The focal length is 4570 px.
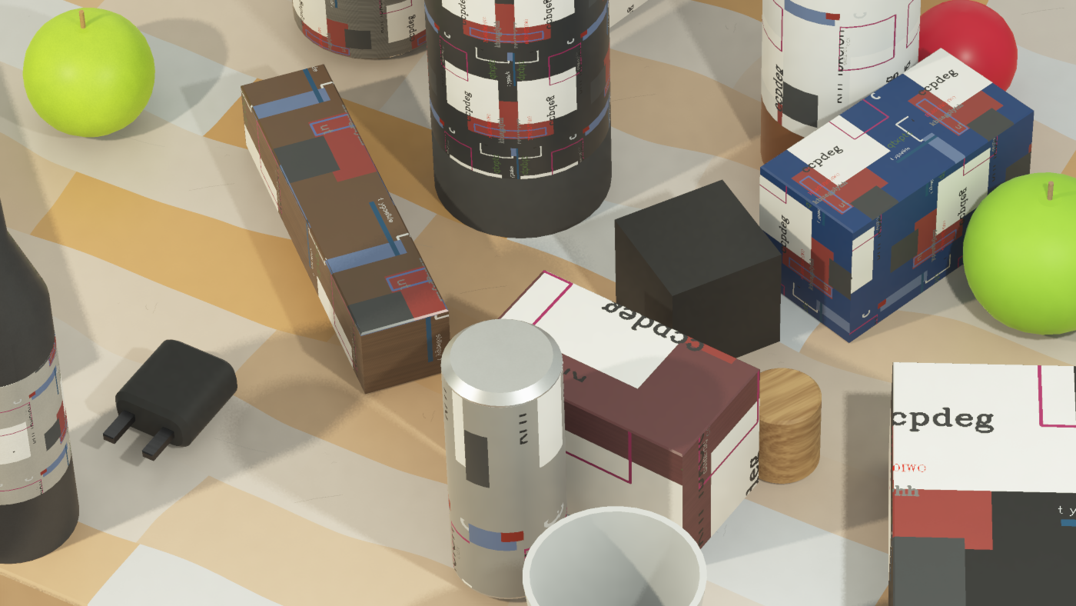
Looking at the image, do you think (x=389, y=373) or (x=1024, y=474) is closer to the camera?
(x=1024, y=474)

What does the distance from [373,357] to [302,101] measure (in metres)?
0.164

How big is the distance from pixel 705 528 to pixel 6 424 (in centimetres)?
32.0

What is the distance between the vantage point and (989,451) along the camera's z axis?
2.032 metres

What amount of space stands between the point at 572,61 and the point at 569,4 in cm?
3.6

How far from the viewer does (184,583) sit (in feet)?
6.812

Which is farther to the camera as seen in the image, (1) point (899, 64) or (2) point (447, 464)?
(1) point (899, 64)

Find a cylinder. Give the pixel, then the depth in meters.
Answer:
(788, 425), 2.082 meters

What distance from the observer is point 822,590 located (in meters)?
2.064

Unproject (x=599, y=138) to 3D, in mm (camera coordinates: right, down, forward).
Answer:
(30, -79, 2213)

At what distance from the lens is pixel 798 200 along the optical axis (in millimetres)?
2143

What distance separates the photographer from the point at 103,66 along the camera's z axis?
2.247 meters

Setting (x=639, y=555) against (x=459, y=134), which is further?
(x=459, y=134)

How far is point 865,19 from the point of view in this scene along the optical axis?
2.159 m

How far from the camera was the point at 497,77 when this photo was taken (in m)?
2.156

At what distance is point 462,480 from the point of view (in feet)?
6.613

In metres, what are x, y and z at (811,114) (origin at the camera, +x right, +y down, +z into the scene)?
(0.132, -0.091, 2.205)

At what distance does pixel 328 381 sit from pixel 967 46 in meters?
0.360
